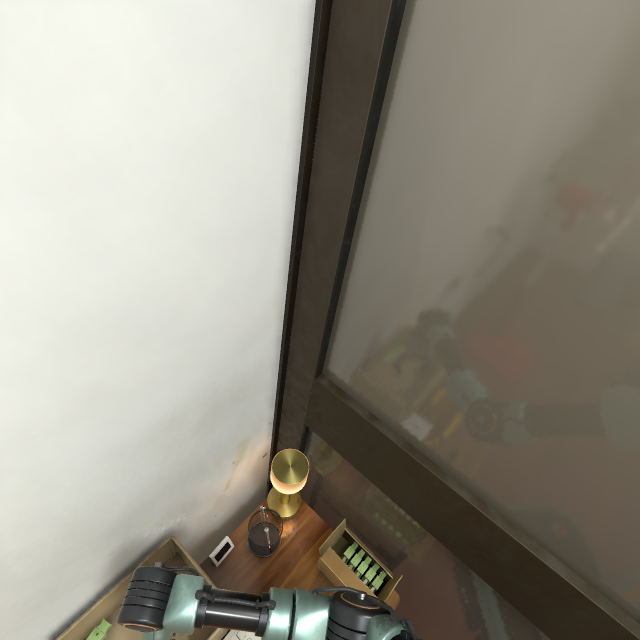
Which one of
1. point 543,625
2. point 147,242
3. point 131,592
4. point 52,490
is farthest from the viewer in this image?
point 543,625

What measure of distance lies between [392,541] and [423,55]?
969 mm

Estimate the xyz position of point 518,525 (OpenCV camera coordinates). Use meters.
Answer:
(0.317, 0.328, 0.640)

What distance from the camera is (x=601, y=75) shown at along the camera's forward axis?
325 mm

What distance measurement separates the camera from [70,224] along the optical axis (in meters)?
0.355

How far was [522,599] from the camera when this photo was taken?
692 millimetres

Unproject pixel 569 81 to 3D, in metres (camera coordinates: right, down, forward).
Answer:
(0.212, -0.202, 0.340)

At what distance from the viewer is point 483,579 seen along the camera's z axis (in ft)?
2.435

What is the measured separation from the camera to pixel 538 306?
45.0cm

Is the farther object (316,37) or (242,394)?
(242,394)

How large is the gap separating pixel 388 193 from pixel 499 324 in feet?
0.702

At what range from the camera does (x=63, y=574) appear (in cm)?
66.0

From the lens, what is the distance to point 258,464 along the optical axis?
1.108 meters

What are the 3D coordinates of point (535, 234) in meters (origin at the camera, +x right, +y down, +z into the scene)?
(0.224, -0.089, 0.416)

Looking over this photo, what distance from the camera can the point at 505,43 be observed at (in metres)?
0.356

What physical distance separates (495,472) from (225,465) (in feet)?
1.940

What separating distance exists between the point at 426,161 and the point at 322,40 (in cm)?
17.7

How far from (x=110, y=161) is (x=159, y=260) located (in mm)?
125

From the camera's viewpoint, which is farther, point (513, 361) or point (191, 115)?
point (513, 361)

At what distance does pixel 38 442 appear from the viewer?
465 mm

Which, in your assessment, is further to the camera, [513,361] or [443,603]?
[443,603]

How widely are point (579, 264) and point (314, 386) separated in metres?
0.531

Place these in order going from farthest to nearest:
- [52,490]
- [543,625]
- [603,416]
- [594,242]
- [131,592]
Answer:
[543,625], [131,592], [52,490], [603,416], [594,242]
